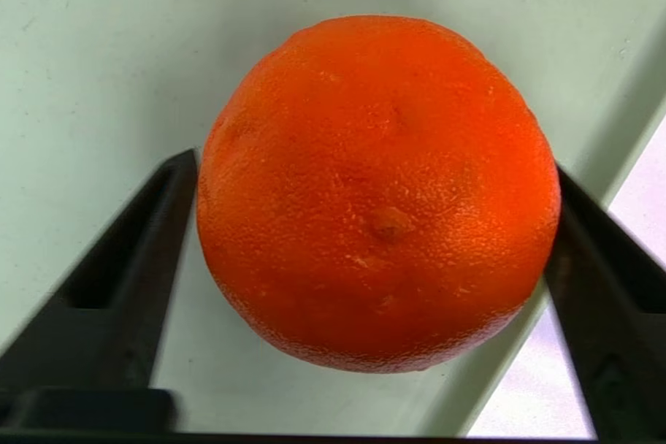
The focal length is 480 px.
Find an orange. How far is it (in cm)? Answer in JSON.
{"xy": [378, 211], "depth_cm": 6.6}
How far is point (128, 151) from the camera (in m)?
0.147
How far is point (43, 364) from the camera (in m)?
0.063
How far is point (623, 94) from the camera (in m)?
0.139
